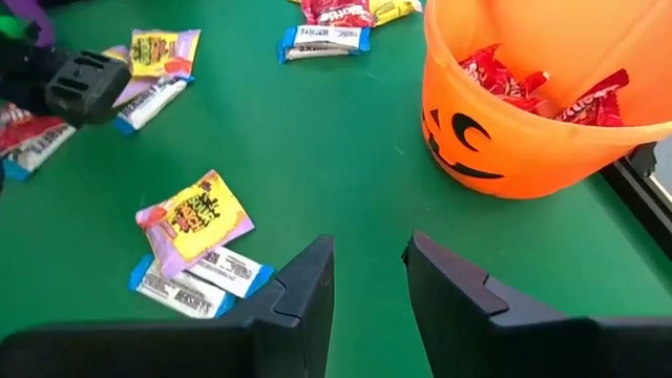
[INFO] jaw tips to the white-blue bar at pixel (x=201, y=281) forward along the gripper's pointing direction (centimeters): 13.6
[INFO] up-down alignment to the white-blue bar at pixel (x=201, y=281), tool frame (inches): 4.4 down
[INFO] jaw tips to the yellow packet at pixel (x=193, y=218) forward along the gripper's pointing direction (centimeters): 17.7
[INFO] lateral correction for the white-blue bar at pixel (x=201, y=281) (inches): 5.0 left
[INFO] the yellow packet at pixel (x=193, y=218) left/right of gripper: left
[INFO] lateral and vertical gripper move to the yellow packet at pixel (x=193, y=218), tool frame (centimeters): 14.3 left, 7.5 down
